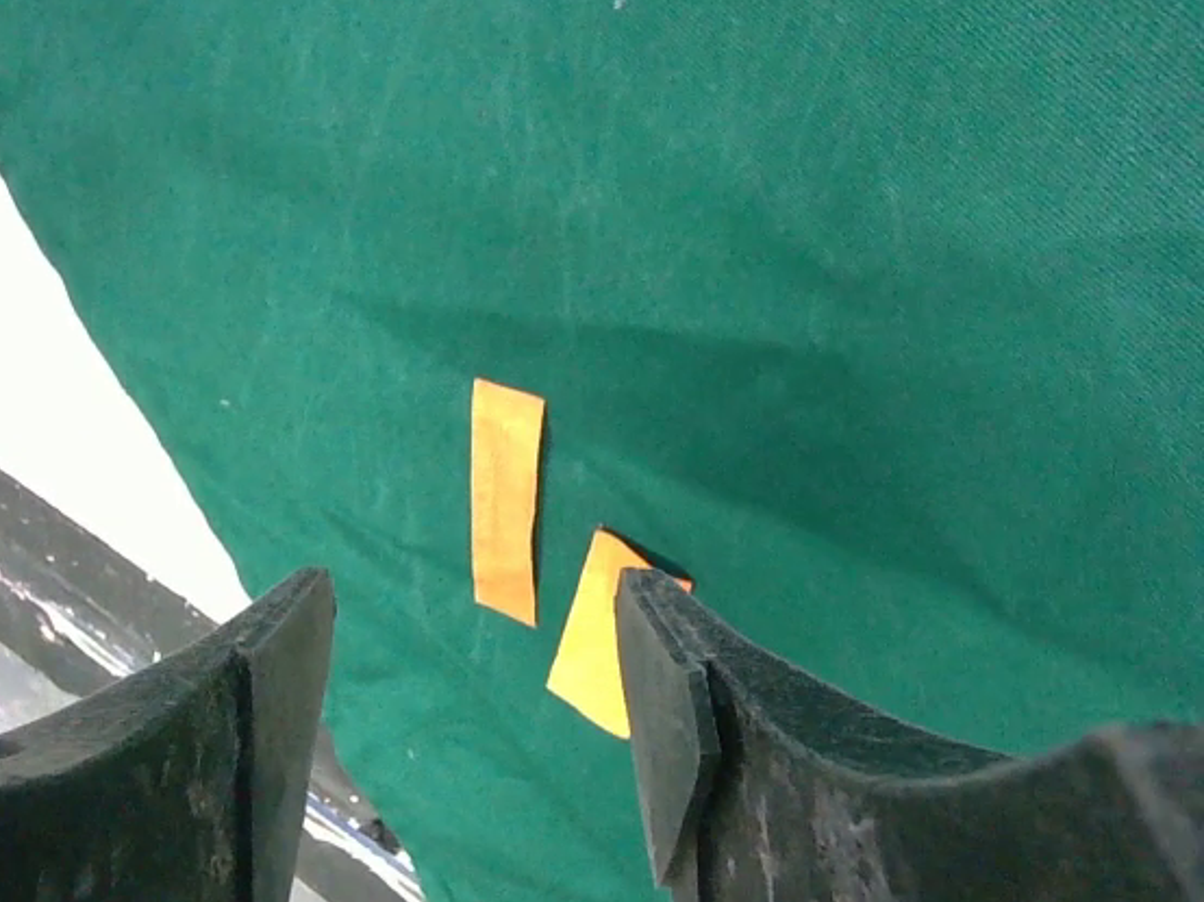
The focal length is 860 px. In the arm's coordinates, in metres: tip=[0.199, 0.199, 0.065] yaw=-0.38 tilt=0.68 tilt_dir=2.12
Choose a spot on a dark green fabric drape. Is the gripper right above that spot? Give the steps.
Dark green fabric drape: pixel (824, 233)
Spot straight below the gripper: (599, 472)
Gap right in the picture ~ 0.039 m
Gap up in the picture ~ 0.056 m
Picture right, in the arm's axes = (cos(yaw), sin(yaw)) = (cos(-0.38), sin(-0.38)) = (0.929, -0.371)
Picture up, in the arm's axes = (-sin(yaw), cos(yaw)) = (0.371, 0.929)
Move = gap right * picture right + gap up * picture up = 0.039 * (0.929, -0.371) + 0.056 * (0.371, 0.929) = (0.057, 0.038) m
New position = tip + move = (0.199, 0.199) + (0.057, 0.038) = (0.256, 0.237) m
Distance to move = sqrt(0.057**2 + 0.038**2) = 0.069 m
Lined up (within 0.02 m)? 0.069 >= 0.02, so no
